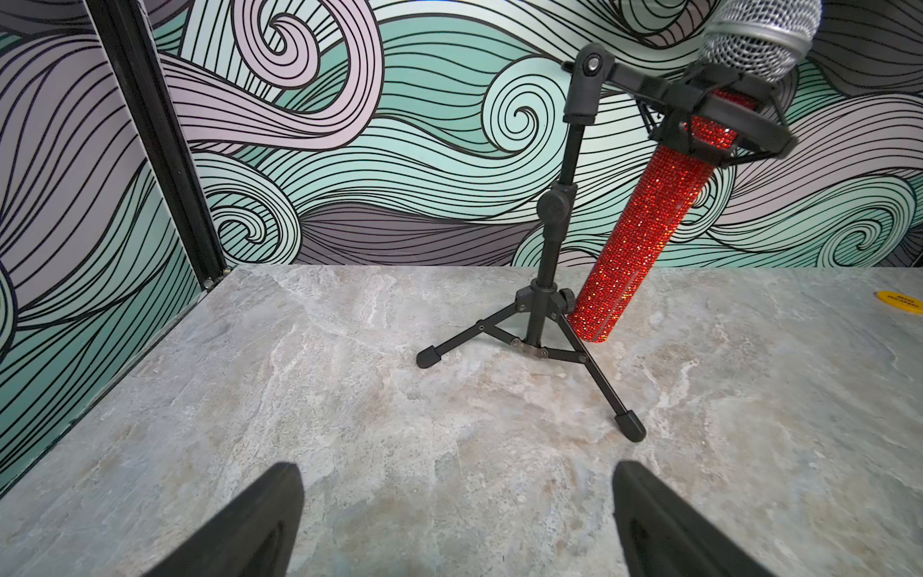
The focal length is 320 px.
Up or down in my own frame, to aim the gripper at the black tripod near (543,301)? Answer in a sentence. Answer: You'd move down.
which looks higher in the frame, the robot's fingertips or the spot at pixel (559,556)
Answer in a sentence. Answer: In the frame, the robot's fingertips appear higher than the spot at pixel (559,556).
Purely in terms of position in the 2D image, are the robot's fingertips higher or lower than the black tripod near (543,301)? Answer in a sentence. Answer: The robot's fingertips are lower in the 2D image.
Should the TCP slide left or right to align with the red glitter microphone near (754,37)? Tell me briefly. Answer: Right, no doubt.
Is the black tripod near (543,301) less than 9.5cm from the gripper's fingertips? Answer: No.
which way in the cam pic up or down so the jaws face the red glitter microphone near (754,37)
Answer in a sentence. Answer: It's up.
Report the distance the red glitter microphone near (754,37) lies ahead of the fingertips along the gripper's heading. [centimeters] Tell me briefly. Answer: About 14cm, forward only.
